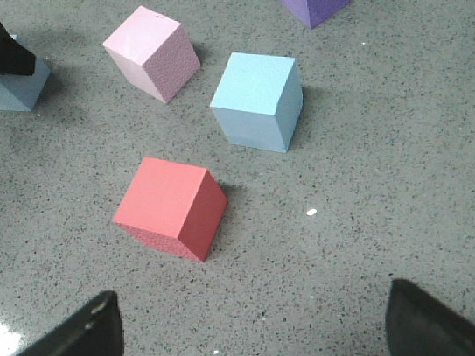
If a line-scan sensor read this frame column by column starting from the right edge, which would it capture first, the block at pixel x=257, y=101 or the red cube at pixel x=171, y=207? the block
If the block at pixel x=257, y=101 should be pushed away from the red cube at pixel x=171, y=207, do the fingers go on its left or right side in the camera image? left
